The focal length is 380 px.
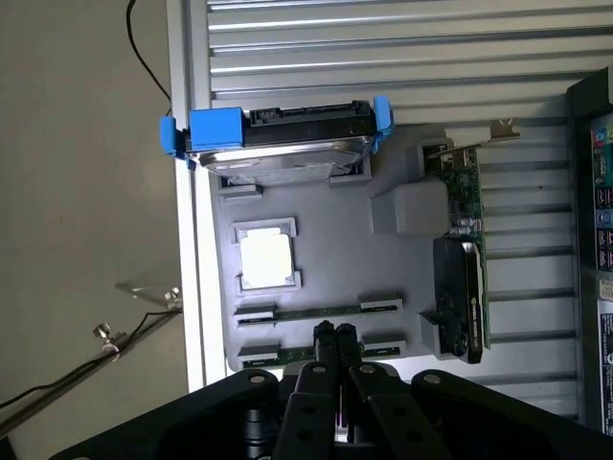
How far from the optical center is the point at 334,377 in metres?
0.11

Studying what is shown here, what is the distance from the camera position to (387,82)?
0.34m

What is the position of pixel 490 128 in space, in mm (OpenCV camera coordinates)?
(108, -61, 218)

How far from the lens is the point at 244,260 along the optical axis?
0.33 m

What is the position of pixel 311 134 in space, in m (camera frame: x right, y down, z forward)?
(0.003, -0.050, 0.190)

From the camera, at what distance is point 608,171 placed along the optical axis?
0.31m

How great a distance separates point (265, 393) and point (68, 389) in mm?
425

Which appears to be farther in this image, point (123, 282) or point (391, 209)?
point (123, 282)

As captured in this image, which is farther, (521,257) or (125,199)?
(125,199)

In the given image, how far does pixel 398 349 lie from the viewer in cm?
32.0

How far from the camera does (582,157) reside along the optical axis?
327mm

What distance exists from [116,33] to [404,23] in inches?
48.66

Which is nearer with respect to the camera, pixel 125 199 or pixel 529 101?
pixel 529 101

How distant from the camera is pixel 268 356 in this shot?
32.2cm

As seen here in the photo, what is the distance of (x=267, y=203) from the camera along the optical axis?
337mm

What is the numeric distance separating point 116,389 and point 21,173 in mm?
785

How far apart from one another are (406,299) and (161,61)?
1.22 m
